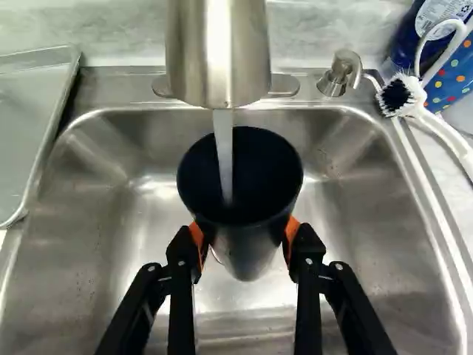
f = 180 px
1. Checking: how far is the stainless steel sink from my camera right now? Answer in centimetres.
34.5 centimetres.
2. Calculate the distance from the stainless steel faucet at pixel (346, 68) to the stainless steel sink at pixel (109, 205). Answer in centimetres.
49.6 centimetres.
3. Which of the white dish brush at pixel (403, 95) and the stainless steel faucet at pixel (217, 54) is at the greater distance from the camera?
The white dish brush.
